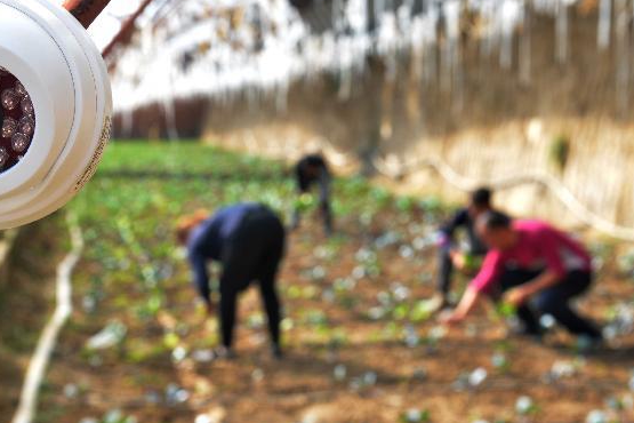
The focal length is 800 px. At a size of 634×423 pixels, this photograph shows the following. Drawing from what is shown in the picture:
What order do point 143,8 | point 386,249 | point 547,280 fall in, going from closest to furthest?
1. point 143,8
2. point 547,280
3. point 386,249

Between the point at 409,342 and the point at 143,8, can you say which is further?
the point at 409,342

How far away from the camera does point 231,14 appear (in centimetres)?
447

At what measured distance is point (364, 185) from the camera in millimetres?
14661

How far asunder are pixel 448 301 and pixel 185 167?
13792mm

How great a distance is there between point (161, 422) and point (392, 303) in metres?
3.05

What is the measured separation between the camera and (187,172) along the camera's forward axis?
18.6m

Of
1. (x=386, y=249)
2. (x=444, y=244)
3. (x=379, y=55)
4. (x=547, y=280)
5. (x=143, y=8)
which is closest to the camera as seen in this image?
(x=143, y=8)

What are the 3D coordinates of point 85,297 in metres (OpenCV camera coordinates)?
(-2.25, 0.83, 7.67)

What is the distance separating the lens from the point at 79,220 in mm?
11925

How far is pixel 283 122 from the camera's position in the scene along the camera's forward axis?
2120 centimetres

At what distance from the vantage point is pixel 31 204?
0.74 meters

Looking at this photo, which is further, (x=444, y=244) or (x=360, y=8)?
(x=360, y=8)

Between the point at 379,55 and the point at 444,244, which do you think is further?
the point at 379,55

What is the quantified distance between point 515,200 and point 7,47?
34.9 feet

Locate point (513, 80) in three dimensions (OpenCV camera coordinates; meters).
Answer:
(2.65, -1.76, 11.05)

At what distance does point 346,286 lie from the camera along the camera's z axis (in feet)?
26.0

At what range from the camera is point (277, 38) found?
5.56m

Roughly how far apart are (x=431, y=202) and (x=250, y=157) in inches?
443

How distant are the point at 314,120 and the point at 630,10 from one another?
34.7 ft

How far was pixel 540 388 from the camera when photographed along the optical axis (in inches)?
198

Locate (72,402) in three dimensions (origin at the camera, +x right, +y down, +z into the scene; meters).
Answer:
(-1.57, 1.23, 5.04)

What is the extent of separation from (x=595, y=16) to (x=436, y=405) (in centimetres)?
628
